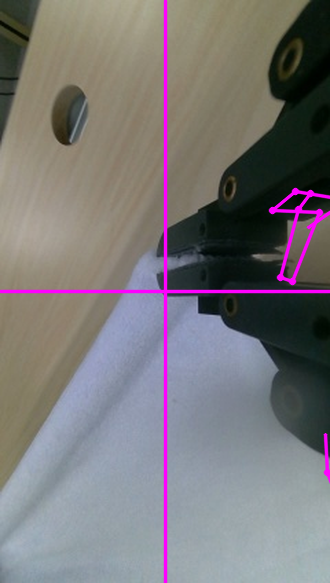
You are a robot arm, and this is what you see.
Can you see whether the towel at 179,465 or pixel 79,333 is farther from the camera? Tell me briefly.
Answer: Pixel 79,333, it's more distant.
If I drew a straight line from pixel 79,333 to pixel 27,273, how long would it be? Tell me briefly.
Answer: About 4 inches, straight-line.
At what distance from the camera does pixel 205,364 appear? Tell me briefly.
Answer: 7 inches or so.
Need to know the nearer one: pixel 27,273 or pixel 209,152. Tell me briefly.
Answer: The nearer one is pixel 209,152.
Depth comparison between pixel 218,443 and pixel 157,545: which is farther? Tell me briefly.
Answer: I think pixel 157,545.
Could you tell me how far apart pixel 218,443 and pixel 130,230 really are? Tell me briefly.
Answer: 7 inches
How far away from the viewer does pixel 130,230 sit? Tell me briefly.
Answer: Around 10 inches.
